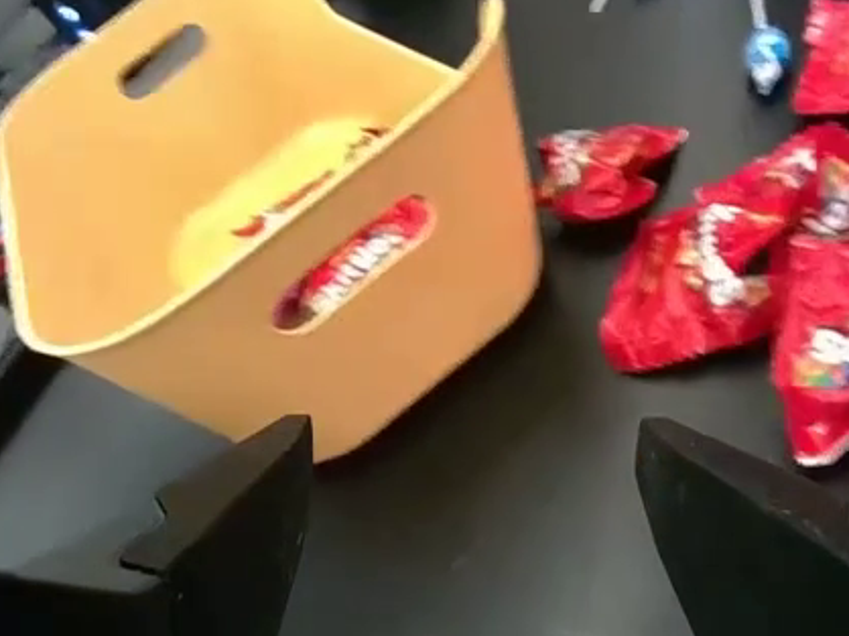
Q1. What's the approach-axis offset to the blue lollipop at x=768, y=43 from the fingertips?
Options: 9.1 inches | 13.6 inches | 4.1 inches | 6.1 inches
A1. 9.1 inches

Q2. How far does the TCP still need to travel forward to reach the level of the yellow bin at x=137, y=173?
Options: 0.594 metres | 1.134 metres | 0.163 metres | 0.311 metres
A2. 0.311 metres

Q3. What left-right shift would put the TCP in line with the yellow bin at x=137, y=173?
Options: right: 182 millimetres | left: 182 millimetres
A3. left: 182 millimetres

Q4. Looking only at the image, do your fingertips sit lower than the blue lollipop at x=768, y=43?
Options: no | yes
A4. yes

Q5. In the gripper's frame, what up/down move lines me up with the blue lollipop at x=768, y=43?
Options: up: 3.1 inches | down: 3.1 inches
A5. up: 3.1 inches

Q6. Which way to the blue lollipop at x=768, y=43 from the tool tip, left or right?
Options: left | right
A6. right

